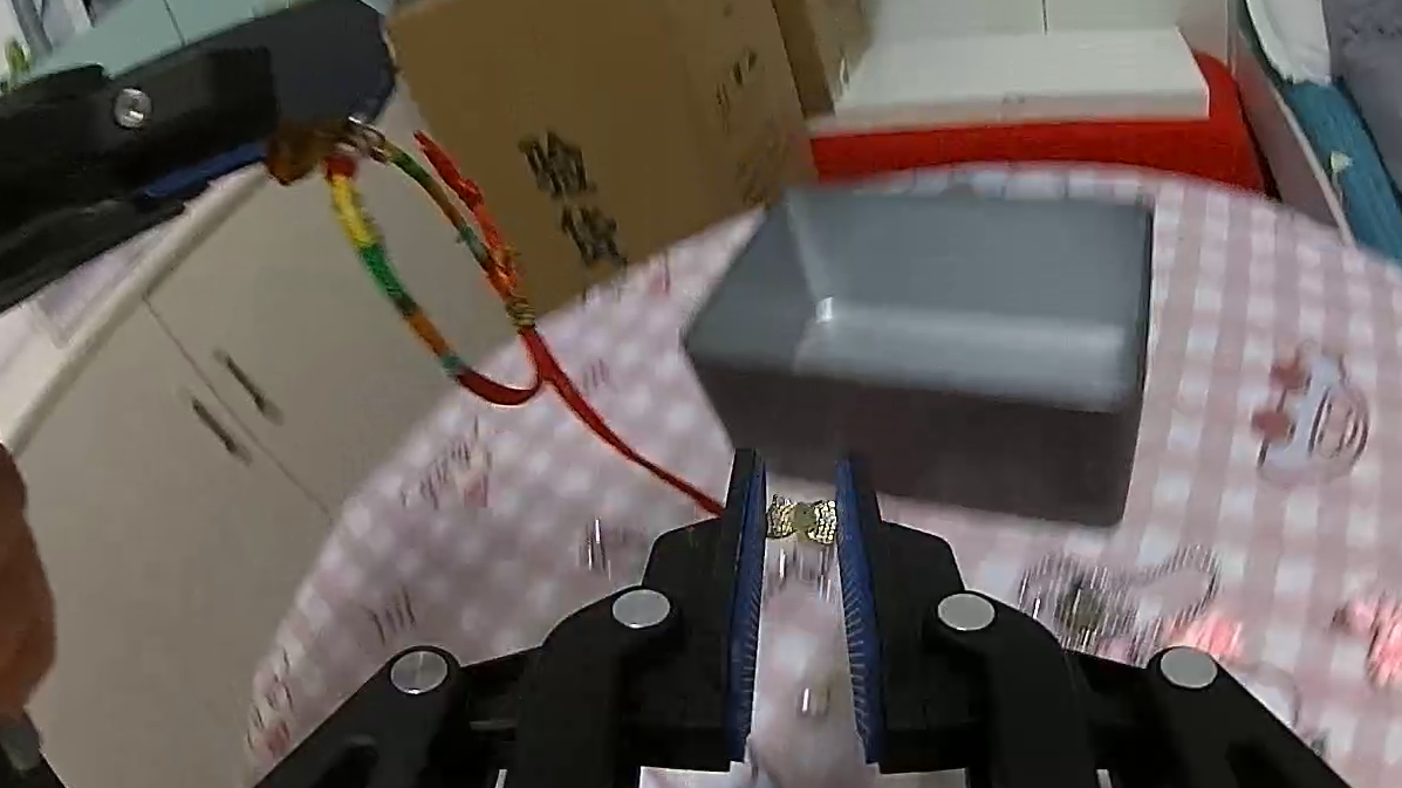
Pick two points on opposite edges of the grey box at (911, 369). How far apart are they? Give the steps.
Physical size ~ 11.2 cm
Edges: (894, 493), (939, 185)
Size in pixels = sqrt((939 - 894)**2 + (493 - 185)**2) = 311 px
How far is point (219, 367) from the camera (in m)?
0.670
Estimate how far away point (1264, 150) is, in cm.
102.0
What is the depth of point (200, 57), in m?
0.067
